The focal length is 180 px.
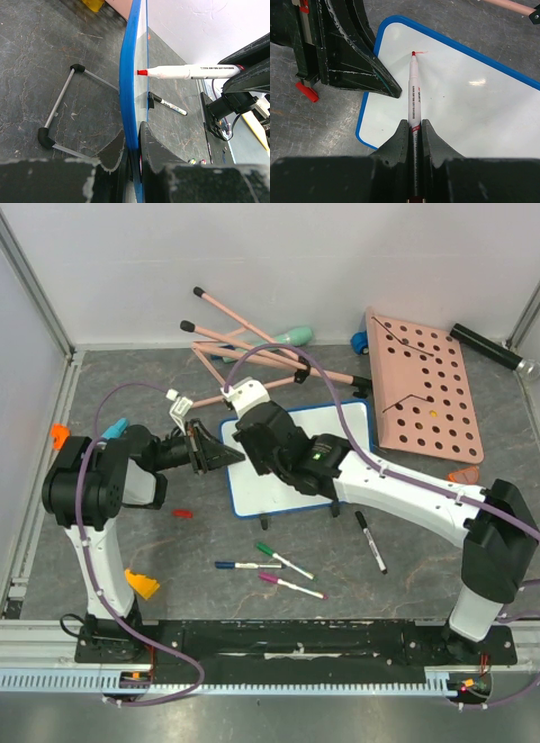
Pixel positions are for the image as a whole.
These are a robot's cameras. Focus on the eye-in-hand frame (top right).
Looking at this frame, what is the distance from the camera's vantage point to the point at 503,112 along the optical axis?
195 millimetres

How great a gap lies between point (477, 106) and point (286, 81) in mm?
314

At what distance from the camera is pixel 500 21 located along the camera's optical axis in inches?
13.82

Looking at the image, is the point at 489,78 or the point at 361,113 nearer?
the point at 489,78

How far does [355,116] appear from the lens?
0.325 meters

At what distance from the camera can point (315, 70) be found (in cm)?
19.7

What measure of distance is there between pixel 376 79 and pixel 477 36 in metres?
0.244

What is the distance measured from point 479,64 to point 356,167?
0.549 ft

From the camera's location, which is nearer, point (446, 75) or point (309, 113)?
point (446, 75)

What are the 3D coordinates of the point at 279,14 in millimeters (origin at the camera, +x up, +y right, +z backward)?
(77, -111, -169)

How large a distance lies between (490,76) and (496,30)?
23.1 centimetres

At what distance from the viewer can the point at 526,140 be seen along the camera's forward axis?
0.677 ft

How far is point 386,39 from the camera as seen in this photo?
0.596ft

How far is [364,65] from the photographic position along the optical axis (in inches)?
7.77

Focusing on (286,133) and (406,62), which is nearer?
(406,62)

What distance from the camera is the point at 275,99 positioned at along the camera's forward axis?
323 millimetres

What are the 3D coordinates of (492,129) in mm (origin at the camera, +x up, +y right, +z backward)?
(-35, 107, -213)
